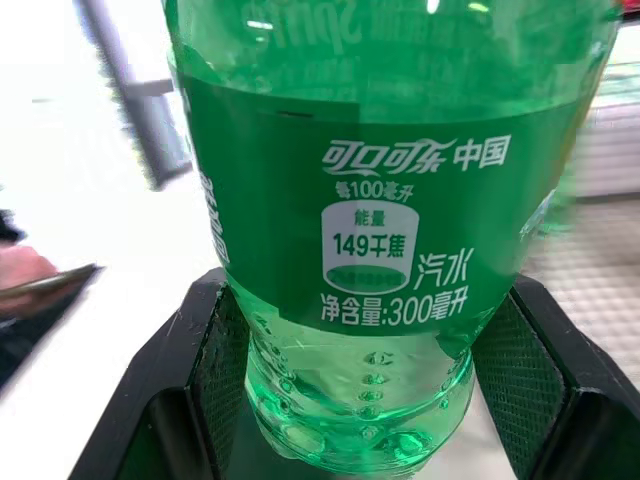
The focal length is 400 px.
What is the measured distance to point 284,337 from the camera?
0.07m

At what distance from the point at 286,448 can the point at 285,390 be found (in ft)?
0.07

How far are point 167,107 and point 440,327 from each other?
954mm

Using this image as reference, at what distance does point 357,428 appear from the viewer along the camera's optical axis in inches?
3.18

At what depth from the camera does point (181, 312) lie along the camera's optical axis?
7.1cm

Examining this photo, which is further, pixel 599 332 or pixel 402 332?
pixel 599 332

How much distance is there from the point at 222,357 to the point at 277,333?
12 millimetres

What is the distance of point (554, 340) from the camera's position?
2.48 inches

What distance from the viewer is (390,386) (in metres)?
0.07

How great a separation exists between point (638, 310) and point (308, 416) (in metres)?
0.32

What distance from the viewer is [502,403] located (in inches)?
2.93

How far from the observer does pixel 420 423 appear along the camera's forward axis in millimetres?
84

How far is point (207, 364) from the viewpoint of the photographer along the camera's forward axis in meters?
0.06

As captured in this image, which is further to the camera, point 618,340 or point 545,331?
point 618,340

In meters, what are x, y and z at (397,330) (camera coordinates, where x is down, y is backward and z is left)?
(0.014, -0.063, -0.012)

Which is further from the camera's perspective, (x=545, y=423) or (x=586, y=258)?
(x=586, y=258)

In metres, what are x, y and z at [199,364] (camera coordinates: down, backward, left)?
(0.019, -0.061, 0.019)
